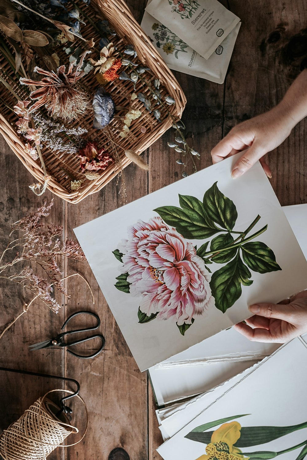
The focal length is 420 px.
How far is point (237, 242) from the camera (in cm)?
53.5
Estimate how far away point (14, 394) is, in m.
0.648
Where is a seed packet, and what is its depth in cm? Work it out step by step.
Location: (188, 54)
Endpoints: (141, 25), (227, 66)
Span in the image = √((227 − 141)² + (66 − 25)²) = 95 px
Real span ≈ 14.5 cm
Depth = focal length × real span / span in the image = 420 × 14.5 / 95 = 64.1 cm
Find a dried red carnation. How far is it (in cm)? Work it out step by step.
Location: (94, 158)
Endpoints: (78, 155), (112, 162)
Span in the image = √((112 − 78)² + (162 − 155)²) = 35 px
Real span ≈ 4.7 cm
Depth = focal length × real span / span in the image = 420 × 4.7 / 35 = 56.4 cm
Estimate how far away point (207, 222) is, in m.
0.541
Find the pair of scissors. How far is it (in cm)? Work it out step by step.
Location: (63, 335)
Endpoints: (29, 347), (100, 324)
Span in the image = √((100 − 29)² + (347 − 324)²) = 75 px
Real span ≈ 11.2 cm
Depth = focal length × real span / span in the image = 420 × 11.2 / 75 = 62.7 cm
